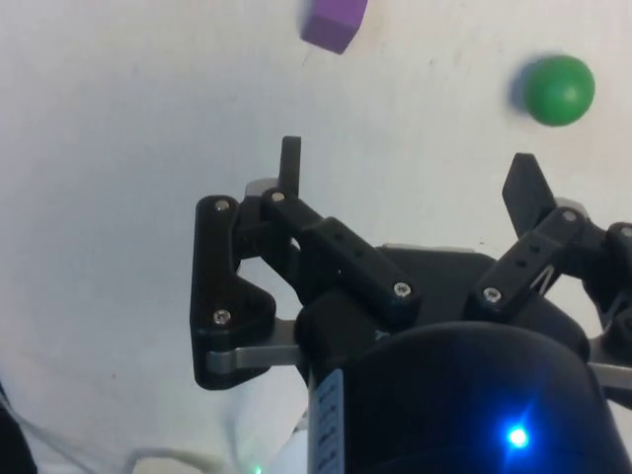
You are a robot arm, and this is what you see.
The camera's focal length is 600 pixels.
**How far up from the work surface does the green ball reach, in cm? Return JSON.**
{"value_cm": 4.1}

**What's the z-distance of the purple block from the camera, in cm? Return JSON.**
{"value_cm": 36.1}

